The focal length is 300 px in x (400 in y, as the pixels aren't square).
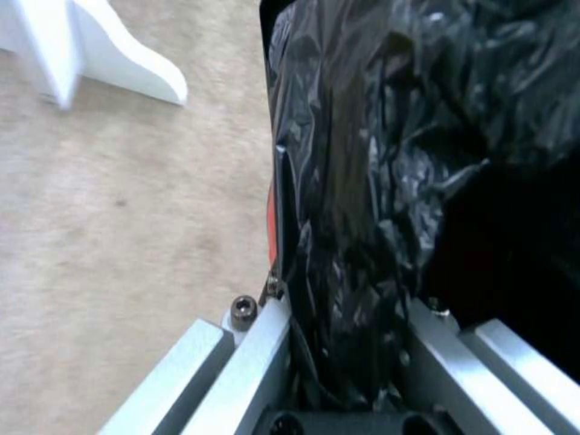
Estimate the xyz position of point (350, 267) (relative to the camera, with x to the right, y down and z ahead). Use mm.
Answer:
(15, 10, 73)

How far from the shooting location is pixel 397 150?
0.221 ft

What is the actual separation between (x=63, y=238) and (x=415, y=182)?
437 mm

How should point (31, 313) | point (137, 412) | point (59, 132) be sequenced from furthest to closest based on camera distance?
point (59, 132) → point (31, 313) → point (137, 412)

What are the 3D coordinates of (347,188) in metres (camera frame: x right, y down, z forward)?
(0.014, -0.005, 0.073)

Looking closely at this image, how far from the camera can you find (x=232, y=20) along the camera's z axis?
544mm

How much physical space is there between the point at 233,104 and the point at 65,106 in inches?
9.29

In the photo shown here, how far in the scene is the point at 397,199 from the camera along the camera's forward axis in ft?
0.223

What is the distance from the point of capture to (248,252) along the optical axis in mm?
447

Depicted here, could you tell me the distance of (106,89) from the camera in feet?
1.410

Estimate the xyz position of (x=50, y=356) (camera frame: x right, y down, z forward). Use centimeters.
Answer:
(-27.9, 12.2, 33.4)

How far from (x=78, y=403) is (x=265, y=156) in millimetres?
353

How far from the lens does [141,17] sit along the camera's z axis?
1.571ft

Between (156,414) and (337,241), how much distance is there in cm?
5.1

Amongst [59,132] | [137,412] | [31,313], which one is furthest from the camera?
[59,132]

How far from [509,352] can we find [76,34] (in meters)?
0.467

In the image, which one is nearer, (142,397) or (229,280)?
(142,397)

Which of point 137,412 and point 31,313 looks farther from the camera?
point 31,313

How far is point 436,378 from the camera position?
7.2 cm

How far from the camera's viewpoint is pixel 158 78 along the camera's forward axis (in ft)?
1.388

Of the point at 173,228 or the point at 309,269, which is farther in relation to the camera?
the point at 173,228

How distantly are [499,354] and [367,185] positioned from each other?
4.7cm

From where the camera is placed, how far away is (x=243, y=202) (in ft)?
1.521
